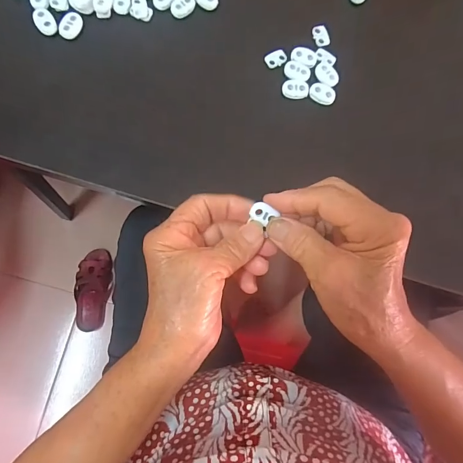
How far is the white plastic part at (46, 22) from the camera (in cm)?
29.9
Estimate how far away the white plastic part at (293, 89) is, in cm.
30.9
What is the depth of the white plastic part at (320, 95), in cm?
31.0
